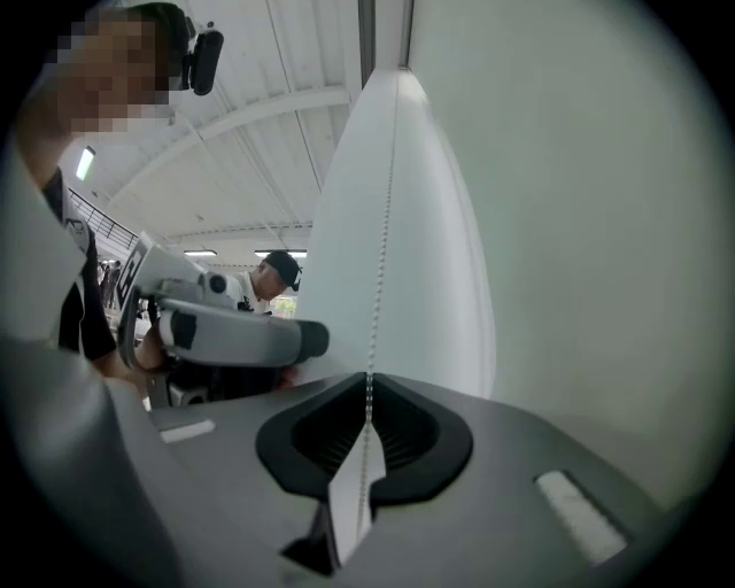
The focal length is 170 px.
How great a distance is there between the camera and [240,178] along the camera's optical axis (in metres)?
1.64

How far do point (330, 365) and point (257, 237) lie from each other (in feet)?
10.92

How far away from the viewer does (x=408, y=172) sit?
0.717ft

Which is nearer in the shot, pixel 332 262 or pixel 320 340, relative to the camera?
pixel 320 340

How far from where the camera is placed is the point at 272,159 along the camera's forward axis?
144.3cm

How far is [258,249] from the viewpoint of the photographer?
302.9 cm

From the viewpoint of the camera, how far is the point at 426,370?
0.15m

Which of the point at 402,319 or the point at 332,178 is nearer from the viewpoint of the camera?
the point at 402,319

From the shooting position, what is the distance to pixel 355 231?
0.19 metres

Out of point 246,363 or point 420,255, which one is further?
point 420,255

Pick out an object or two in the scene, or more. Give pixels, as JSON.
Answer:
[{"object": "bead chain", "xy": [381, 254]}]

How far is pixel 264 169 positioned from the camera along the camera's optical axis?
156.3 centimetres

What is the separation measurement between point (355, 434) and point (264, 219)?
10.403ft

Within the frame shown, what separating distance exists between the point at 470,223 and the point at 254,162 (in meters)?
2.31

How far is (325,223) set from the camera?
0.19 meters

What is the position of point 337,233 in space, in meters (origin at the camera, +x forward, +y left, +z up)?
(0.186, 0.037, 0.063)

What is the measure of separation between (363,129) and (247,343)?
377 mm

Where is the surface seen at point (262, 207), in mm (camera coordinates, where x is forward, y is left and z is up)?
(2173, 1587, 1224)
